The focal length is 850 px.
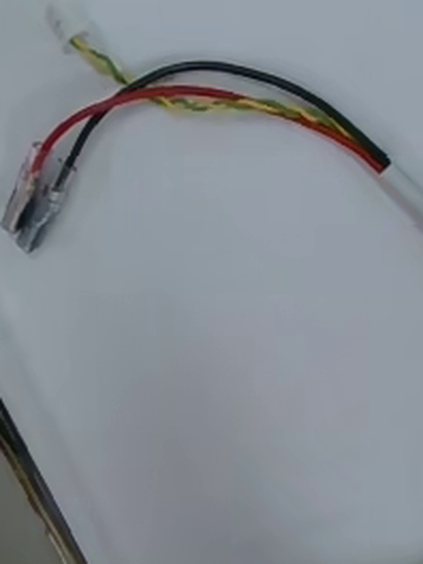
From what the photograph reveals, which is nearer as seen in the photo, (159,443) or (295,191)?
(295,191)

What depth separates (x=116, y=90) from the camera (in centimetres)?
18.9

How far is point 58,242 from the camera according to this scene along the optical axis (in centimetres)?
20.0

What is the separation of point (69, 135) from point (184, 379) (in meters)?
0.066

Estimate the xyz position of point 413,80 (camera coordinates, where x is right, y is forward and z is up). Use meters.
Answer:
(0.044, 0.188, 0.044)

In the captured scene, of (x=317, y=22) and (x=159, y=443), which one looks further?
(x=159, y=443)

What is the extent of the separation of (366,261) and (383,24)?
0.053 metres

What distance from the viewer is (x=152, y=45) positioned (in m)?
0.186

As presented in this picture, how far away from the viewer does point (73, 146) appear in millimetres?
193

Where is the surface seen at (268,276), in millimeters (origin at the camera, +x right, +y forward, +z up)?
(13, 201, 1)

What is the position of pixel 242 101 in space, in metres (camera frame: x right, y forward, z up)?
(0.007, 0.189, 0.040)

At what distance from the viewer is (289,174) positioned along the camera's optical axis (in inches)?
7.64

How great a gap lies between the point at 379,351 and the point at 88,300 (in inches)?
2.82

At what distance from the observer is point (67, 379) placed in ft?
0.693

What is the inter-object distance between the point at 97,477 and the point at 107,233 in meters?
0.066

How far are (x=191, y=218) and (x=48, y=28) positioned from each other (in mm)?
53

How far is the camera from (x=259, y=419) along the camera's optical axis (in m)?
0.213

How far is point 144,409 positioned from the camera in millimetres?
213

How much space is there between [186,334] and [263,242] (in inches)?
1.16

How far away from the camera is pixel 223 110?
7.47 inches
